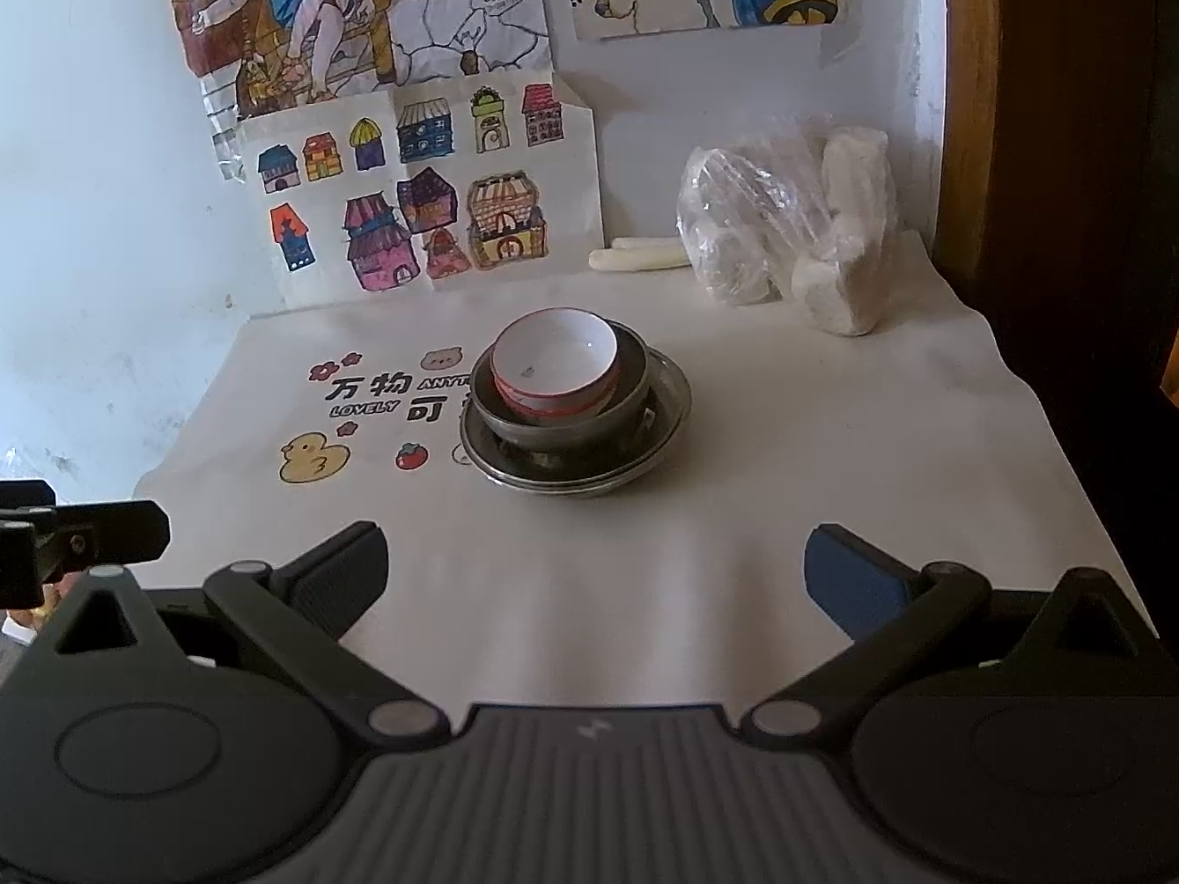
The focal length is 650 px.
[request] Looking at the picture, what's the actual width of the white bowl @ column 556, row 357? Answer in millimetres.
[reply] About 88 mm, judging by the image.
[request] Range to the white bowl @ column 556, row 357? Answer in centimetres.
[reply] Depth: 46.0 cm.
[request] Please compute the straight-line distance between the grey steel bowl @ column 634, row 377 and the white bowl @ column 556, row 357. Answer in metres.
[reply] roughly 0.059 m
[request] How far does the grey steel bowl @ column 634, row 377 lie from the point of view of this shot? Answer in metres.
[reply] Approximately 0.443 m.
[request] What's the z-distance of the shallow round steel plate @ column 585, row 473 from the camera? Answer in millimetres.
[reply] Roughly 420 mm from the viewpoint.
